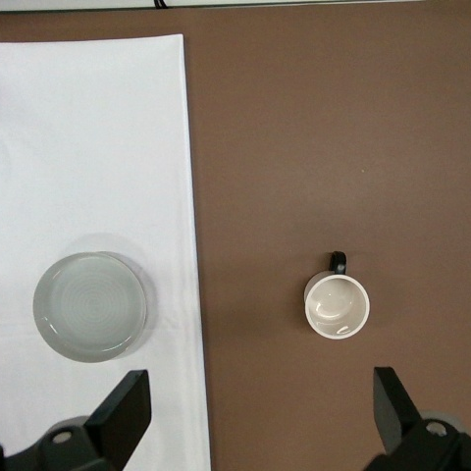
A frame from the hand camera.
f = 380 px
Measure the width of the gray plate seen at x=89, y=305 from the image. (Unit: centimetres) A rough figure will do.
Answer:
about 19 centimetres
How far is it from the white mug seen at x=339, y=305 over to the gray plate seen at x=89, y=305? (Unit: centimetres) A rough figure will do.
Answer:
about 42 centimetres
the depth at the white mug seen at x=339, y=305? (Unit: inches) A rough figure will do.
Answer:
about 25 inches
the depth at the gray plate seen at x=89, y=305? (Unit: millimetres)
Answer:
about 631 millimetres
